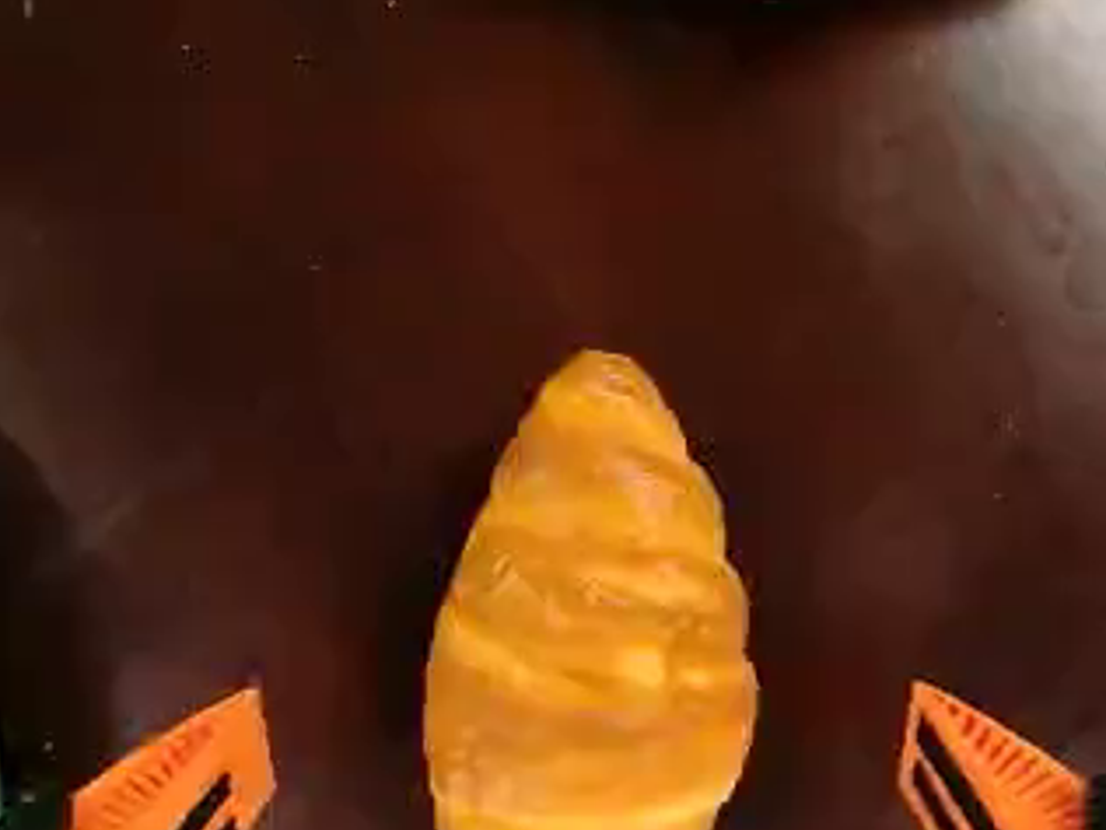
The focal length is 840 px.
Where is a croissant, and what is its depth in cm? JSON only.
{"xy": [589, 712], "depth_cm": 15.1}
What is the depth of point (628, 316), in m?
0.191
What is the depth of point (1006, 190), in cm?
18.8
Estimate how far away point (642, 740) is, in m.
0.153
